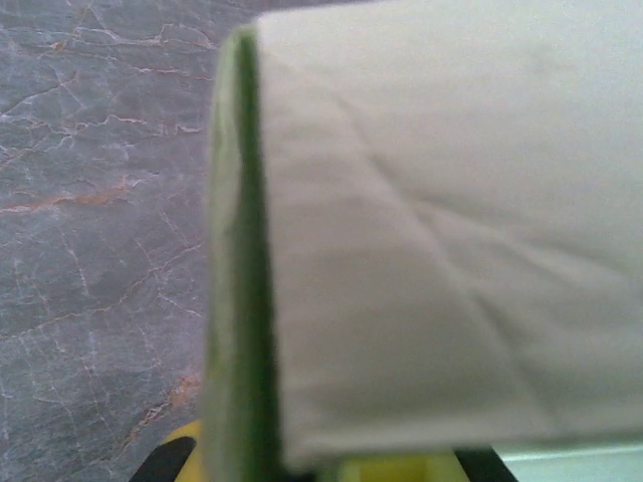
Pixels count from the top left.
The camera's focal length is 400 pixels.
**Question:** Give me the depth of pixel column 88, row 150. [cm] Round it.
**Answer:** About 19 cm.

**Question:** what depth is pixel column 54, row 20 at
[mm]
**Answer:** About 211 mm.

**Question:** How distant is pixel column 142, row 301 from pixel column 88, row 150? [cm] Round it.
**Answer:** About 8 cm.

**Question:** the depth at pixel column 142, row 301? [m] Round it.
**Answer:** About 0.18 m.

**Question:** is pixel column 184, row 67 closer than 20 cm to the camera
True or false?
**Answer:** False.

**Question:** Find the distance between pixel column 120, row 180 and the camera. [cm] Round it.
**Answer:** About 20 cm.

